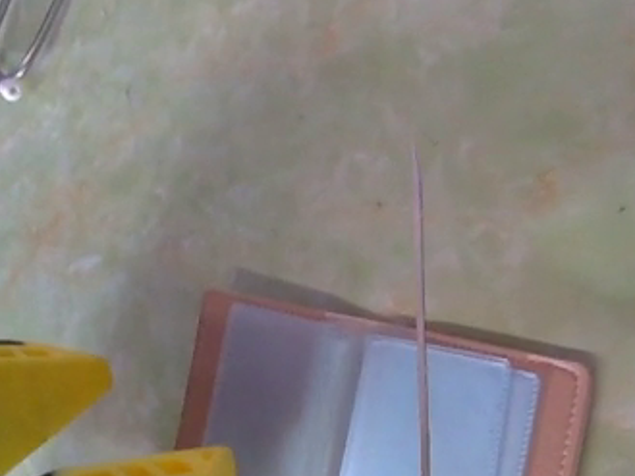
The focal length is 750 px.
Input: Distance of the point at (18, 99) from the lens?
Output: Maybe 0.477 metres.
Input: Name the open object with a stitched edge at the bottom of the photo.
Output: It is an open card holder or wallet with clear sleeves.
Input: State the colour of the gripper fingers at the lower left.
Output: The gripper fingers are yellow.
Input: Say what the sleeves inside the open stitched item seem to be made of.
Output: They seem to be made of clear plastic.
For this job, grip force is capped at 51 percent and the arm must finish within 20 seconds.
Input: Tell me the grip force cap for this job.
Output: 51 percent
